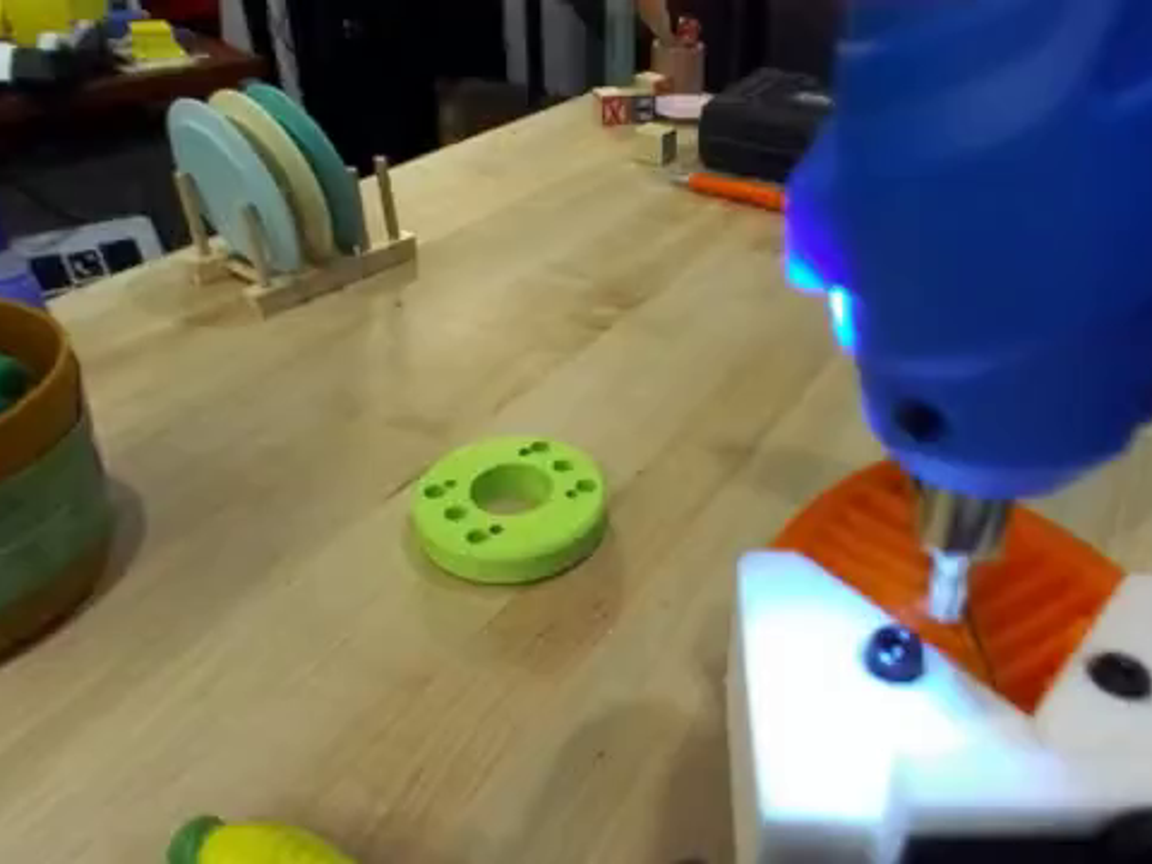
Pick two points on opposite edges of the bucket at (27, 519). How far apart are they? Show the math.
Actual size ≈ 13.7 cm
Opposite edges: (26, 308), (26, 642)
Size in pixels = 642 − 308 = 334 px
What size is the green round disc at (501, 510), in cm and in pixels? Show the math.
Actual size ≈ 8.5 cm
Opposite edges: (414, 510), (603, 510)
Size in pixels = 603 − 414 = 189 px
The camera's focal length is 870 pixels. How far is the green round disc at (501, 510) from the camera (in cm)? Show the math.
Depth = focal length × actual size ÷ size in pixels = 870 × 8.5 ÷ 189 = 39.1 cm
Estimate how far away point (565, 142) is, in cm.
87.2
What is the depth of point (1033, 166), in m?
0.10
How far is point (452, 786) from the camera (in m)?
0.31
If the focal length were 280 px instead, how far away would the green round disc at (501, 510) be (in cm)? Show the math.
Depth = focal length × actual size ÷ size in pixels = 280 × 8.5 ÷ 189 = 12.6 cm
